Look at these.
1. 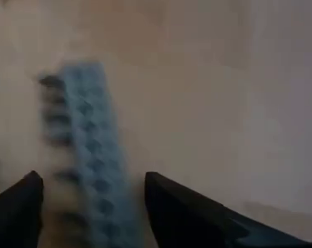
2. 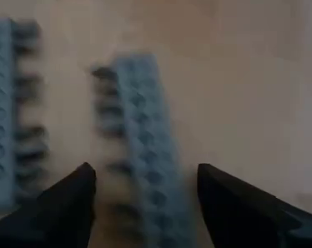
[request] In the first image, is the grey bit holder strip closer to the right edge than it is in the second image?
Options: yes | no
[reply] no
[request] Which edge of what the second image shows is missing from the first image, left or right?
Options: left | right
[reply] left
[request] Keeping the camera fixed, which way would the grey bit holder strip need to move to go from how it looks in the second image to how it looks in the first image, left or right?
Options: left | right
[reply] left
